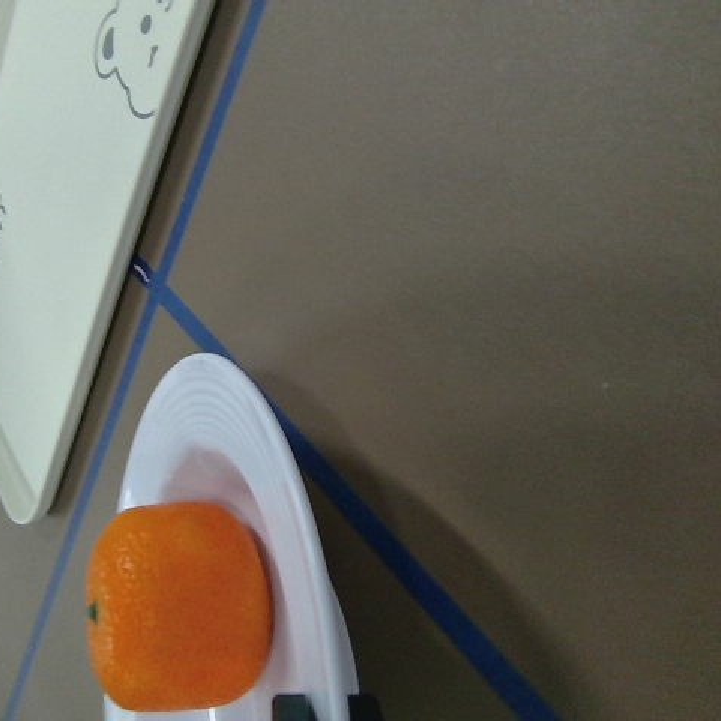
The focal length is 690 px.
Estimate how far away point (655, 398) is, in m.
0.16
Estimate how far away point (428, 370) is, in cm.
21.0
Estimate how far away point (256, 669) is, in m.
0.20
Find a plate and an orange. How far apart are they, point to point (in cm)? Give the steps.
Plate: pixel (211, 442), depth ≈ 22.8 cm
Orange: pixel (177, 586), depth ≈ 19.6 cm
Difference in the image plane ≈ 3.8 cm
Depth difference = 22.8 − 19.6 = 3.2 cm
Straight-line distance = √(difference in the image plane² + depth difference²) = √(3.8² + 3.2²) = 5.0 cm
